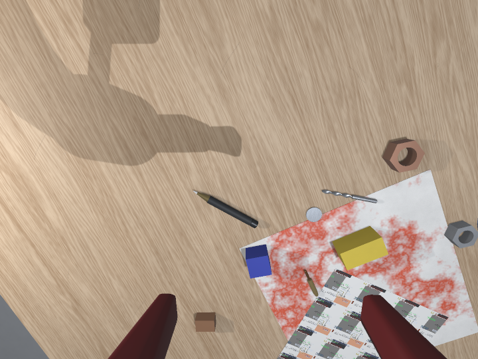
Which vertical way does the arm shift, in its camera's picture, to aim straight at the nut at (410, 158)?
up
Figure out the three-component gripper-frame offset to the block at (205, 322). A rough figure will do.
left: 7 centimeters, down: 25 centimeters, forward: 24 centimeters
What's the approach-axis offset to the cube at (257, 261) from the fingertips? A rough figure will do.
23 centimeters
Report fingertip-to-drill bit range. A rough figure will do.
30 centimeters
